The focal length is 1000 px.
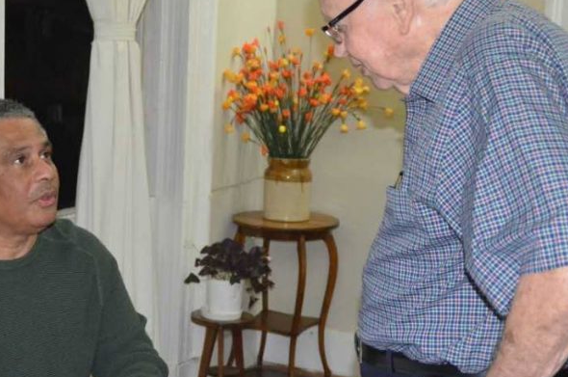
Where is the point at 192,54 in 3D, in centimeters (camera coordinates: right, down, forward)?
(-36, -52, 389)

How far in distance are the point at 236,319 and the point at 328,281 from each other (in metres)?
0.63

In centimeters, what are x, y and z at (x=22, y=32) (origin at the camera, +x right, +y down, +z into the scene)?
(-86, -51, 325)

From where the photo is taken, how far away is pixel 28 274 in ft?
6.01

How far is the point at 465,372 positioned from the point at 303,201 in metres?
2.80

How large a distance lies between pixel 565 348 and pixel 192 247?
9.49ft

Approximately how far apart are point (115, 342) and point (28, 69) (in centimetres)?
157

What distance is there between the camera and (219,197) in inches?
167

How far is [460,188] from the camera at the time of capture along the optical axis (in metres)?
1.34

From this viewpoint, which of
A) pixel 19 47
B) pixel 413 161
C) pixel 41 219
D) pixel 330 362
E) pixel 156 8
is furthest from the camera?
pixel 330 362

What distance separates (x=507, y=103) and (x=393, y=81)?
299 mm

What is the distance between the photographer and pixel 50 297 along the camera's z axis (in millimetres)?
1844

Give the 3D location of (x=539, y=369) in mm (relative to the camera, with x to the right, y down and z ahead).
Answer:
(318, 226, 1255)

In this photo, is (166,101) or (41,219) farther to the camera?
(166,101)

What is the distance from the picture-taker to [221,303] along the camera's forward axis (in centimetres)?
392

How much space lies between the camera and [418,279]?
147 centimetres

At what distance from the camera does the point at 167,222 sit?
398cm

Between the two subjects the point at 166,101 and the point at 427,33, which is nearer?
the point at 427,33

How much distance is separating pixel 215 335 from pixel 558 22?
1.85 m

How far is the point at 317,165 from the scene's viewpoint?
14.9ft

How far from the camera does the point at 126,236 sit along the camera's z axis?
350cm

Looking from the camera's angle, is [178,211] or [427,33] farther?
[178,211]

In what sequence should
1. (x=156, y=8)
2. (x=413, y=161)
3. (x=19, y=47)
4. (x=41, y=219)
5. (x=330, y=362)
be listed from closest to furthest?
(x=413, y=161) < (x=41, y=219) < (x=19, y=47) < (x=156, y=8) < (x=330, y=362)
